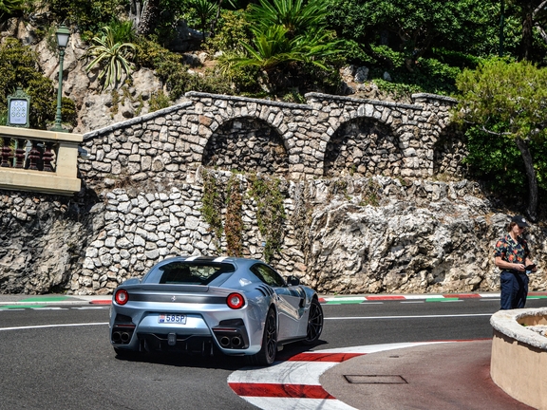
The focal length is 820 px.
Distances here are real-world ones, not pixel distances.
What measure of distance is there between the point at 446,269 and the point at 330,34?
9888 millimetres

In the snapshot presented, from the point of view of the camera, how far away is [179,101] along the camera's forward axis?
25703mm

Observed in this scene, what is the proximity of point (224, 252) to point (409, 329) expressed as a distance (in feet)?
29.0

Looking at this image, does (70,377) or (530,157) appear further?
(530,157)

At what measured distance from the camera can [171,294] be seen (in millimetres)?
9828

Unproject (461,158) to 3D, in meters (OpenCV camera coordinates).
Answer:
(6.12, -1.53, 26.69)

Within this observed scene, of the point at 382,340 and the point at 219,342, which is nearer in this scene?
the point at 219,342

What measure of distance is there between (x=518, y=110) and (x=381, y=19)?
8758 millimetres

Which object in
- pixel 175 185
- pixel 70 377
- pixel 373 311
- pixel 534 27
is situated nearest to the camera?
pixel 70 377

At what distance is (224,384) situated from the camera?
8.99 metres

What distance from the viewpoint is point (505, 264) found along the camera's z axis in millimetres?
11891

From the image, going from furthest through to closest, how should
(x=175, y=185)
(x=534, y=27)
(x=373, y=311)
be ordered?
(x=534, y=27) → (x=175, y=185) → (x=373, y=311)

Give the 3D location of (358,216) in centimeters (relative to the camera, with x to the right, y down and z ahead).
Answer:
(237, 33, 2280)

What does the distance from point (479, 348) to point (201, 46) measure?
20.6 meters

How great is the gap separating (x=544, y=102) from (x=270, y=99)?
8434 millimetres

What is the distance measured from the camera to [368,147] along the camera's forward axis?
2564 cm

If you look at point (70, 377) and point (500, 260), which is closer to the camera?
point (70, 377)

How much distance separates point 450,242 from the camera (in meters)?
23.5

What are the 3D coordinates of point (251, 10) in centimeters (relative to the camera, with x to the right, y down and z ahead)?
(-83, -725, 3053)

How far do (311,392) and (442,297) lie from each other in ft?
45.6

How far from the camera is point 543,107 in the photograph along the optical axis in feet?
76.2

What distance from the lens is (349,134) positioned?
2541cm

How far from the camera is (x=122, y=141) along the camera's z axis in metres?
22.5
